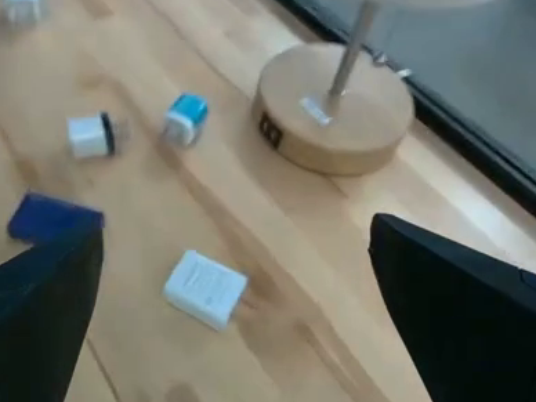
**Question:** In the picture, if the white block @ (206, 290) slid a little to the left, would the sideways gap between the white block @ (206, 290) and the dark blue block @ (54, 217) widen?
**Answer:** No.

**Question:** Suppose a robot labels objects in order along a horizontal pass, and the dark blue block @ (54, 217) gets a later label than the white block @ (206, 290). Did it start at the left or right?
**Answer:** Right.

